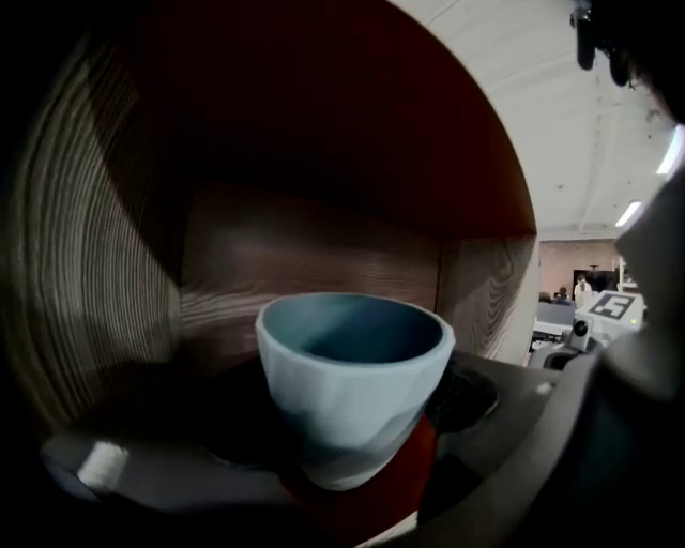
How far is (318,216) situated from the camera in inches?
5.20

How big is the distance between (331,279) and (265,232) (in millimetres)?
65

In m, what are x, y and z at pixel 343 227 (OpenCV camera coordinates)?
(-0.001, -0.042, 0.143)

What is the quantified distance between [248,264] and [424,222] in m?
0.165

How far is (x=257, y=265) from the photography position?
0.359ft

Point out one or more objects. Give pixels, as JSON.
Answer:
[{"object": "pale blue-green cup", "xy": [352, 376]}]

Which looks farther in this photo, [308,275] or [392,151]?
[308,275]

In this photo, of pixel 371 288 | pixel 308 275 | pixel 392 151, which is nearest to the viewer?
pixel 392 151

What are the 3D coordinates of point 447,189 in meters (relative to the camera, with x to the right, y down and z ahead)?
(0.067, -0.055, 0.088)

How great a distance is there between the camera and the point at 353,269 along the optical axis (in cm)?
14.8

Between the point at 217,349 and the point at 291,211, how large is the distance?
0.402 ft

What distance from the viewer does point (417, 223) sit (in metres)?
0.159

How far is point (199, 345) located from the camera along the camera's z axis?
9.1cm

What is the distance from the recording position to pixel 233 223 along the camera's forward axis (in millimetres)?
100

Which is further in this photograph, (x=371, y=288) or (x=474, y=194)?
(x=371, y=288)

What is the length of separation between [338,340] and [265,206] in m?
0.113

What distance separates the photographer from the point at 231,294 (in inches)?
4.08

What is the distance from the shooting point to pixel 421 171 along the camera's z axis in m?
0.076
